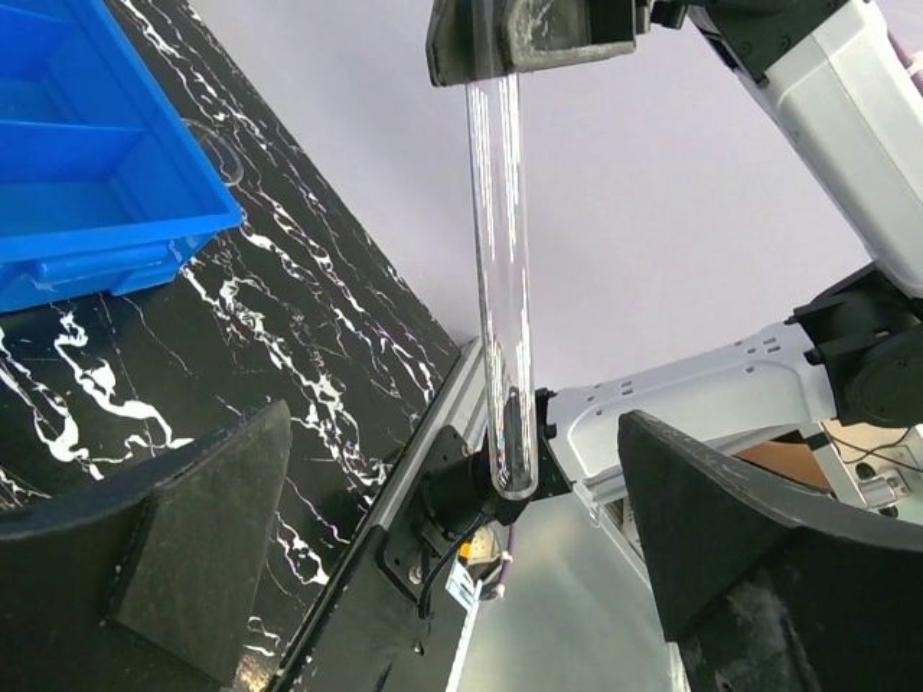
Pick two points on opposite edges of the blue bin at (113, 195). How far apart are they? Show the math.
Physical size ≈ 17.3 cm
Edge pixels: (121, 32), (121, 293)
Size in the image = 293 - 32 = 261 px
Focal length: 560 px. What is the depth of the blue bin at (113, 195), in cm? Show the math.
Distance = focal length · physical size / size in the image = 560 · 17.3 / 261 = 37.1 cm
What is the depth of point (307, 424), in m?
0.456
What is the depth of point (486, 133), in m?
0.177
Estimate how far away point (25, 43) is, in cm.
36.0
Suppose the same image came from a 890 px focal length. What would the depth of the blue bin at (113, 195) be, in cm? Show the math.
Distance = focal length · physical size / size in the image = 890 · 17.3 / 261 = 59.0 cm
